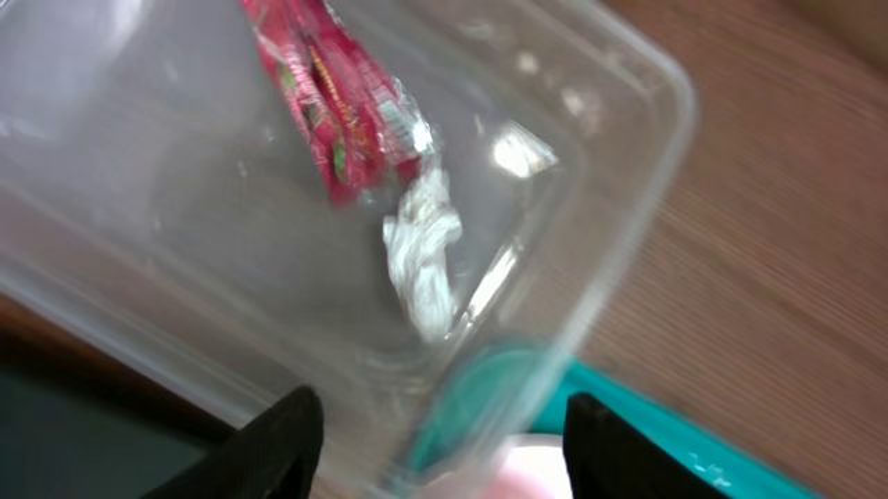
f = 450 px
### Range to the white tissue wad at <423, 229>? Roughly is fine.
approximately 24 centimeters

### Do I correct left or right to get aligned with the white tissue wad at <423, 229>?
left

